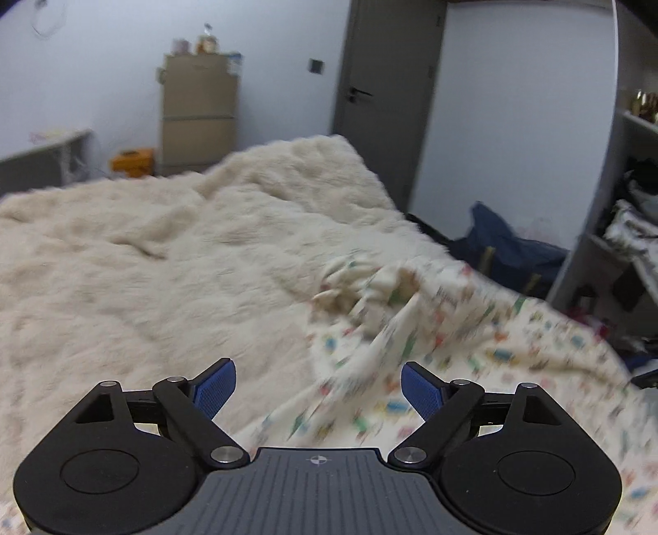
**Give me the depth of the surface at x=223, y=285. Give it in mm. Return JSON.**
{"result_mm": 414}

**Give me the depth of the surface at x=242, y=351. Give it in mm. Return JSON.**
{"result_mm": 306}

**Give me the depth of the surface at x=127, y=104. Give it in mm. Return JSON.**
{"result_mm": 1257}

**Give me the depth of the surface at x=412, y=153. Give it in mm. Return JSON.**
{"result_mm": 2087}

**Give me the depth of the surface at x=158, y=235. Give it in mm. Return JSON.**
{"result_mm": 586}

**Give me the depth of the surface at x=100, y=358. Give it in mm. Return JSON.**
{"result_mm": 339}

